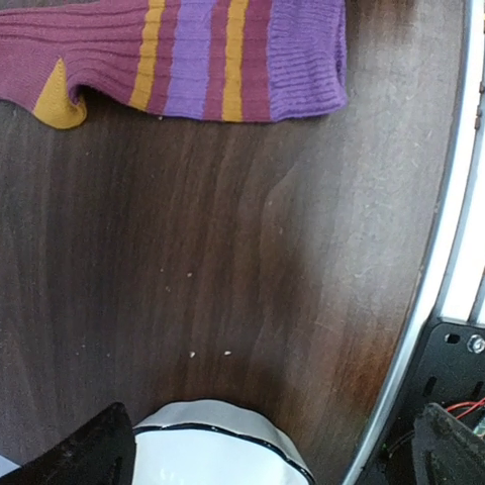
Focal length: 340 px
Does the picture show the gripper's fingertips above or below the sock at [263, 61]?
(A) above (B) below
(B)
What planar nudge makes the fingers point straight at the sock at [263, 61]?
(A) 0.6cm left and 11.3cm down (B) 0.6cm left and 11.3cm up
(B)
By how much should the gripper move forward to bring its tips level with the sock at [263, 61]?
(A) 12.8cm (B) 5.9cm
(A)
